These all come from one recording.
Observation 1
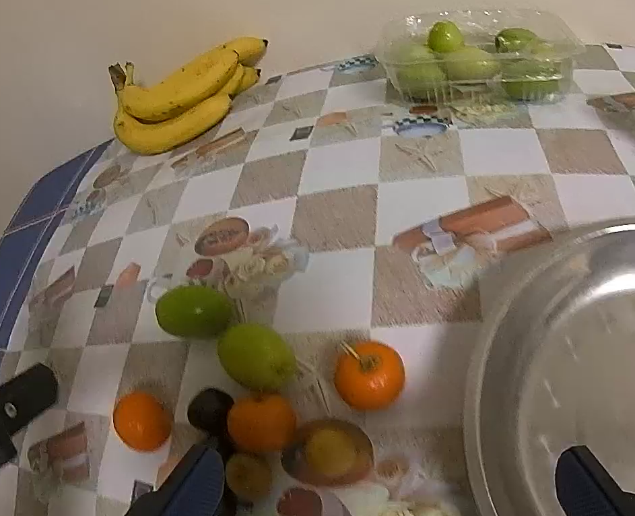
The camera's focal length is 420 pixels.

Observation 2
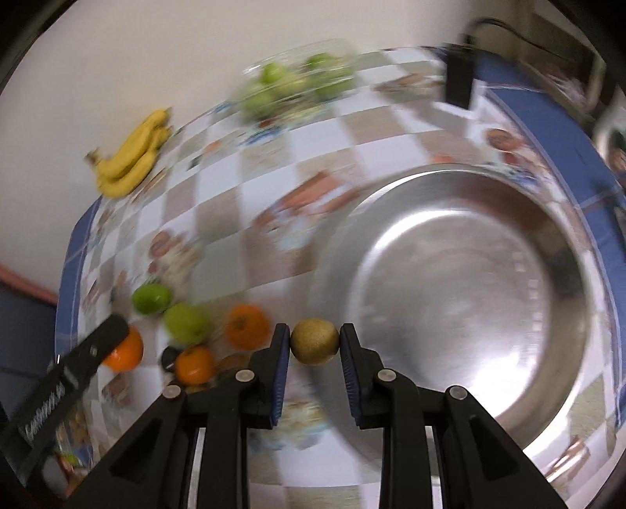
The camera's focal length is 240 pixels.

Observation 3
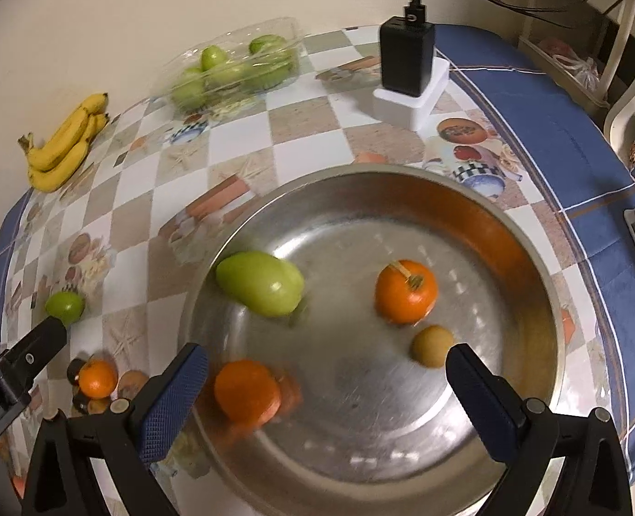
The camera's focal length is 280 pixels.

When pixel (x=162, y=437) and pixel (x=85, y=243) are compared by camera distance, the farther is pixel (x=85, y=243).
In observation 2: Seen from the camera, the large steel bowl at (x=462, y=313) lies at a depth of 154mm.
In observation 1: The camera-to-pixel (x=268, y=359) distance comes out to 221mm.
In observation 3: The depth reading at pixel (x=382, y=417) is 149mm.
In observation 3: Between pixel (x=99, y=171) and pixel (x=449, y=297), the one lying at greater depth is pixel (x=99, y=171).
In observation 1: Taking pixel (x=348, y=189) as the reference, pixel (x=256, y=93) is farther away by 186mm.
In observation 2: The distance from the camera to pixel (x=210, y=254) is 238mm.
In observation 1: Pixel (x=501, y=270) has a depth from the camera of 238mm.
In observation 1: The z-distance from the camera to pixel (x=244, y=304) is 291mm.
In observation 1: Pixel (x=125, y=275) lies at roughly 369mm from the camera.
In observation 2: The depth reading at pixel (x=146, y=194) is 328mm.
